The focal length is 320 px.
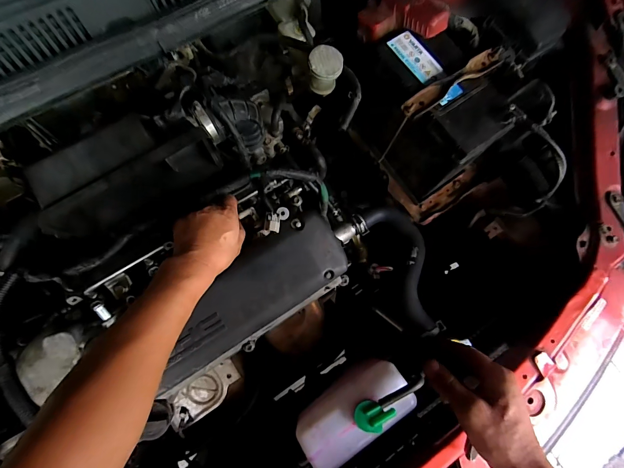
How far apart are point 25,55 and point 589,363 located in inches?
33.24

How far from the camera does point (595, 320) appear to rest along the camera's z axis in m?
0.498

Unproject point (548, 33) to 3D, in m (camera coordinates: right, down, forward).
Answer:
(0.396, -0.335, 0.533)

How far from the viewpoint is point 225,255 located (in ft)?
1.382

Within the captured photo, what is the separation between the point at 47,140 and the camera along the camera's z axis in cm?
57.2

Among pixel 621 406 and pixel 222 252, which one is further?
pixel 621 406

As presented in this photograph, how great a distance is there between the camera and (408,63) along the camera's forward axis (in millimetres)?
502

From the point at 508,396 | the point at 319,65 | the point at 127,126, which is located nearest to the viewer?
the point at 508,396

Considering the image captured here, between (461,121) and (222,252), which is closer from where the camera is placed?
(222,252)

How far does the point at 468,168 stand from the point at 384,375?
0.457 meters

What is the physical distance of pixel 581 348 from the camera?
1.624ft

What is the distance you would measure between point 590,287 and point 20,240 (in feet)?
2.787

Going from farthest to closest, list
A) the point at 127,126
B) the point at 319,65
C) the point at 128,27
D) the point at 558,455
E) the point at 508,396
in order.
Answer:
the point at 558,455 → the point at 319,65 → the point at 127,126 → the point at 128,27 → the point at 508,396

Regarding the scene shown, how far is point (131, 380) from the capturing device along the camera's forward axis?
0.901 ft

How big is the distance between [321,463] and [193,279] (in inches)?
12.54

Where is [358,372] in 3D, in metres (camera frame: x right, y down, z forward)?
(0.073, 0.217, 0.498)

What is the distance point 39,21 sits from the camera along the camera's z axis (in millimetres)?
326

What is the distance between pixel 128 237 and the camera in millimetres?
463

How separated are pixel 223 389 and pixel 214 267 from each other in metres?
0.276

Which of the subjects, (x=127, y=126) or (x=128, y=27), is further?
(x=127, y=126)

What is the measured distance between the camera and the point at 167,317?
0.321 m

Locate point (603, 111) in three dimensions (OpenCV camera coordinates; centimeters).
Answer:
(47.4, -20.0, 51.9)
